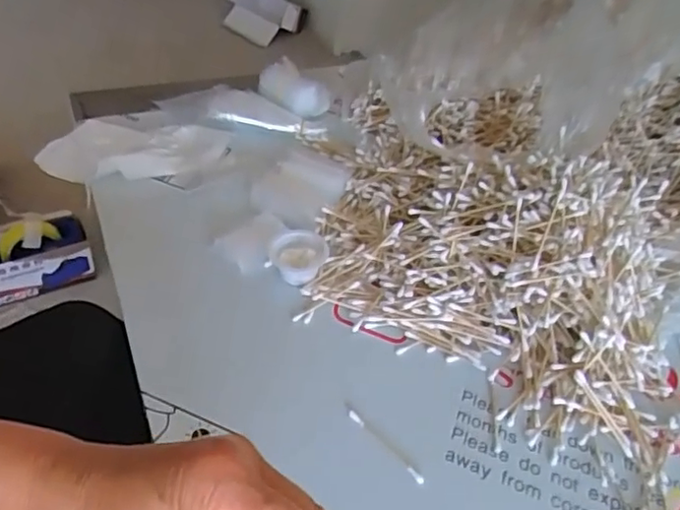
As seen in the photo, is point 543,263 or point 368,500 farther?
point 543,263

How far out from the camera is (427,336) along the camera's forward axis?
0.530m

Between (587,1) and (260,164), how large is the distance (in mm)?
452

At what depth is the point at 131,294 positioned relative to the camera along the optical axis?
21.17 inches

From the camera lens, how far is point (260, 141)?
70.1cm

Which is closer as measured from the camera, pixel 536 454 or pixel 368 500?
pixel 368 500

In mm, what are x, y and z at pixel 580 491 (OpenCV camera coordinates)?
(175, 174, 459)

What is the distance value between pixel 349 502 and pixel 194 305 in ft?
0.716

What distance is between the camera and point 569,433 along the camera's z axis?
485 millimetres

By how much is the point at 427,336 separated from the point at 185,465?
324mm

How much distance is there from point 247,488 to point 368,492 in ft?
0.721

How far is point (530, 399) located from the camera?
1.634 ft

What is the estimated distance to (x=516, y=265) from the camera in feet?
1.705

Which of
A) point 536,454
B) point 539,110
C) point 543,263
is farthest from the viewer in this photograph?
point 539,110

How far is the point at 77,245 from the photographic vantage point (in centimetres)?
103.2

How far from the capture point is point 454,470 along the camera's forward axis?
457 millimetres

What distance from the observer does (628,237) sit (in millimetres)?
545

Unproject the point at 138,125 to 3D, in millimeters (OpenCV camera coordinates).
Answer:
(-236, -151, 698)

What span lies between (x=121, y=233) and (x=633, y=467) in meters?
0.472

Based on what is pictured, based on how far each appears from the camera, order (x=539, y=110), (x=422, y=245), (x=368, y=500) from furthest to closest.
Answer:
1. (x=539, y=110)
2. (x=422, y=245)
3. (x=368, y=500)

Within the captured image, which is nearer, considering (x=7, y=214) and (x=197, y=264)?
(x=197, y=264)

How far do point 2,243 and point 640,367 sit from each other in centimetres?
95.4

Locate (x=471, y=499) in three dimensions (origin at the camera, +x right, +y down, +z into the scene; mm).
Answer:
(94, 175, 443)
